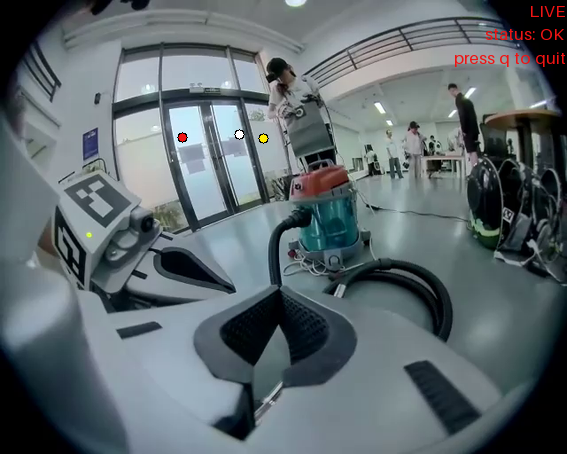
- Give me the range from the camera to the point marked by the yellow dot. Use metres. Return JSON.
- {"value_m": 2.84}
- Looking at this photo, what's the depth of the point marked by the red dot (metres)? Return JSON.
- {"value_m": 1.84}
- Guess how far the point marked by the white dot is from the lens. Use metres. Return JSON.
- {"value_m": 2.50}
